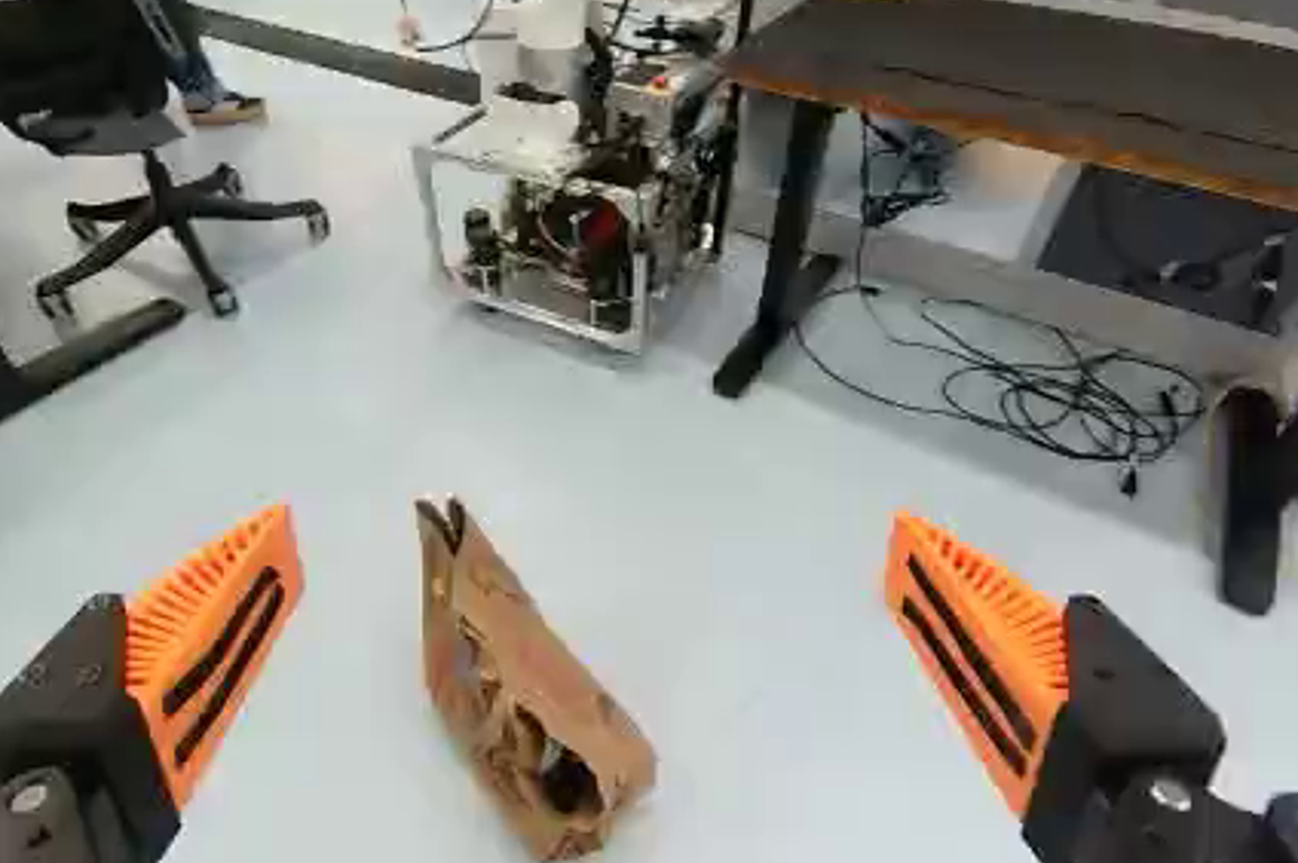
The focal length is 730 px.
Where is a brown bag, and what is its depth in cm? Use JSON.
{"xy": [531, 696], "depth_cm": 71.6}
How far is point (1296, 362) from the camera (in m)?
1.362
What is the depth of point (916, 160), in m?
1.445
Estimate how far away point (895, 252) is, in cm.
175.5
